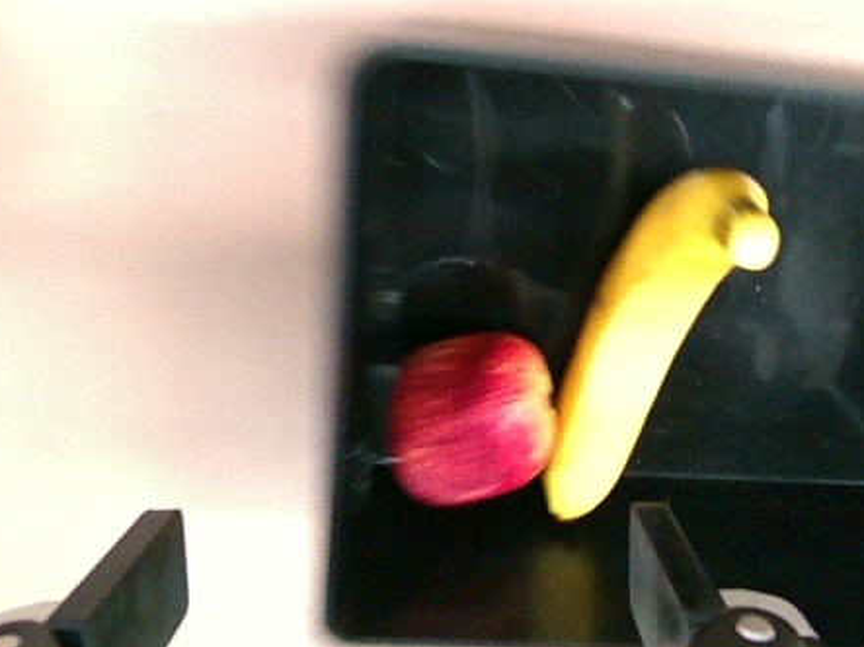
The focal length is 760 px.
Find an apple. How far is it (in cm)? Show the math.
Location: (474, 394)
Endpoints: (462, 335), (480, 499)
Apparent span = √((480 − 462)² + (499 − 335)²) = 165 px
Physical span ≈ 7.0 cm
Distance from the camera = focal length × physical span / apparent span = 760 × 7.0 / 165 = 32.2 cm
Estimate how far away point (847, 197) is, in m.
0.339
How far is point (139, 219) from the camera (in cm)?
32.9
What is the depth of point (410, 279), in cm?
34.6
